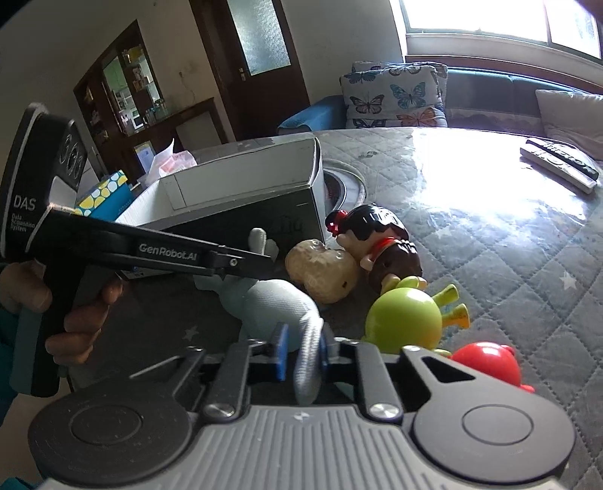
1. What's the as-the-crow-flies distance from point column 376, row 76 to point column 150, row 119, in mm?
Estimated: 2294 millimetres.
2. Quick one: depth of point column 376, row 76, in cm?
That's 133.5 centimetres.
